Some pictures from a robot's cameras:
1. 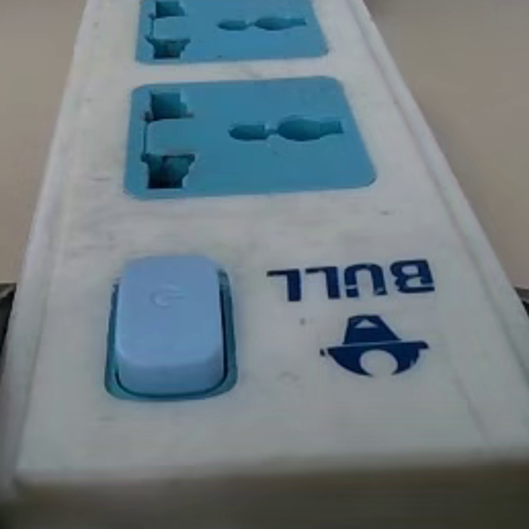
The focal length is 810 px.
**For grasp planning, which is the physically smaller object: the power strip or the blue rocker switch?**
the blue rocker switch

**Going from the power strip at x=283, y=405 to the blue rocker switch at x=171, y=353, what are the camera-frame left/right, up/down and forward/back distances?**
left: 1.0 cm; up: 0.4 cm; forward: 0.2 cm

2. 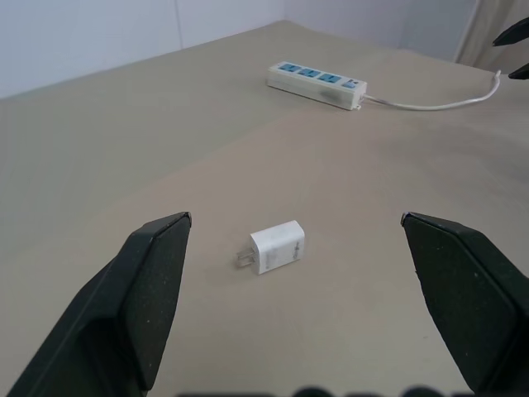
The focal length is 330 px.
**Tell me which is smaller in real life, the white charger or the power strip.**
the white charger

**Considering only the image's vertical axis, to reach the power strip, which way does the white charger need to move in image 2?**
up

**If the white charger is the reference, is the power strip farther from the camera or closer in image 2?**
farther

